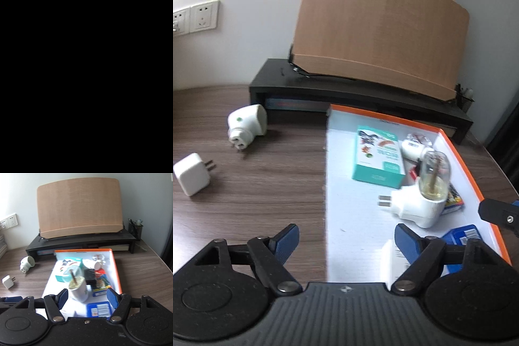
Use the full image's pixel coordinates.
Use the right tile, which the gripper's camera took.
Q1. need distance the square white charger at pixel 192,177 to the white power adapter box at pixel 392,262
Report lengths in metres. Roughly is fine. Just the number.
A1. 0.25

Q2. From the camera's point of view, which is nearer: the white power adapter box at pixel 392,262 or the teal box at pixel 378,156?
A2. white power adapter box

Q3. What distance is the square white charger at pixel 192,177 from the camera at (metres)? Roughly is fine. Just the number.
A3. 0.19

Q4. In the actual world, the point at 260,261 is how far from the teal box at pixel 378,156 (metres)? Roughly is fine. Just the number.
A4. 0.23

